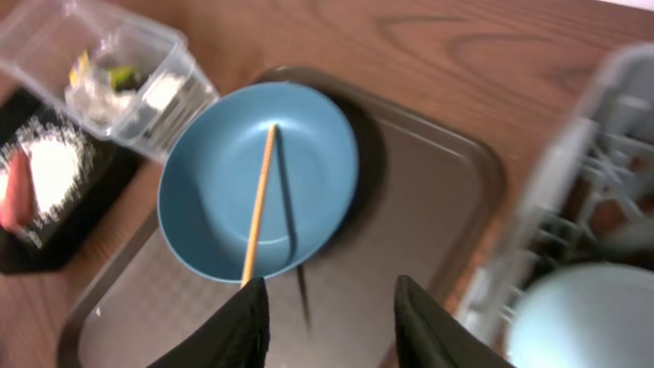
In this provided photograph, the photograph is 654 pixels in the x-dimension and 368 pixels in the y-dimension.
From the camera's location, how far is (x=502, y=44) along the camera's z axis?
0.349 metres

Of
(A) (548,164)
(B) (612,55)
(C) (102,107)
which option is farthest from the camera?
(C) (102,107)

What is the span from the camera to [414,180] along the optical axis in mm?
317

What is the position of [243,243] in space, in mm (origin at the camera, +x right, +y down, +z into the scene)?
(-81, 62, 335)

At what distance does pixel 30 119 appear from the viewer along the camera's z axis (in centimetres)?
51.2

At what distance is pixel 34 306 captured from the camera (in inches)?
15.06

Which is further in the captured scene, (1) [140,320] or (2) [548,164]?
(1) [140,320]

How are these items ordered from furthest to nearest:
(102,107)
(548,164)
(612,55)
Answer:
1. (102,107)
2. (612,55)
3. (548,164)

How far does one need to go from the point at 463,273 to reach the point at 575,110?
18.6cm

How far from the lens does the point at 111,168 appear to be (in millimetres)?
385

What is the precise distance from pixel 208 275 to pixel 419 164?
0.717ft

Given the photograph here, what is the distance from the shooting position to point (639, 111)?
0.804 ft

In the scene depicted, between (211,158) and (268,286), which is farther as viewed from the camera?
(211,158)

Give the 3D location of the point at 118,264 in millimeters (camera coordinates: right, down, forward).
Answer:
(-227, 90, 363)

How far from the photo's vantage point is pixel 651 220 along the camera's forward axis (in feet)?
0.805

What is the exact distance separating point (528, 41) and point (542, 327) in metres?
0.293

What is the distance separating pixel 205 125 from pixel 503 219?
0.304 metres

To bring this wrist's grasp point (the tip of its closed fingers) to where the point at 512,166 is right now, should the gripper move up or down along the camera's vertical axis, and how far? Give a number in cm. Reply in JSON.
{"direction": "up", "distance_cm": 4.9}

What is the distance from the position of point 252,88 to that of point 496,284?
285mm

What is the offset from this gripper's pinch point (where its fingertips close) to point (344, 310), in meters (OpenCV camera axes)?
(0.018, 0.077, 0.194)

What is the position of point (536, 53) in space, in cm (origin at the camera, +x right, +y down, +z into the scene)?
(21.7, -13.1, 33.5)

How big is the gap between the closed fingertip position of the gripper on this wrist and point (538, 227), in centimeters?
15.5

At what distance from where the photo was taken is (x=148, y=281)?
0.351 meters

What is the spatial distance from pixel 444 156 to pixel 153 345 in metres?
0.337

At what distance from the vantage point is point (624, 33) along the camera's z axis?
31.9 centimetres

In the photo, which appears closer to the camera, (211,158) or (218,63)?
(211,158)

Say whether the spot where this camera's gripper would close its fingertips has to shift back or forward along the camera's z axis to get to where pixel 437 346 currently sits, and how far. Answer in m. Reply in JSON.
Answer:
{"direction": "back", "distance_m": 0.033}
